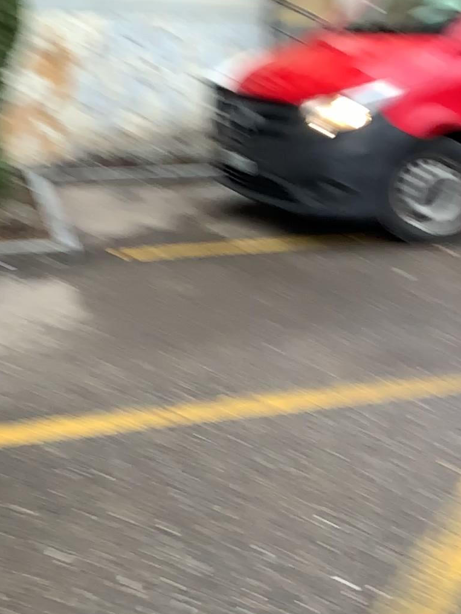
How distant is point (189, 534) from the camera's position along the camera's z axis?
2.59 meters

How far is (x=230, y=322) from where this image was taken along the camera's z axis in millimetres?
4295

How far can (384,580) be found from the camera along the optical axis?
2.40 m

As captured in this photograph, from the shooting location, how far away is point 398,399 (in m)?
3.32

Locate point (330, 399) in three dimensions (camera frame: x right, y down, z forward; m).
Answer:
(0.34, 0.32, 3.31)

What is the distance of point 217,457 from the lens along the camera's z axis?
9.82ft

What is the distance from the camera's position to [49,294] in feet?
15.5

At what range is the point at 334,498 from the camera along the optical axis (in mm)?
2764

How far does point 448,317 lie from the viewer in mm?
4343

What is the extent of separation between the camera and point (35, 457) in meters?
2.99
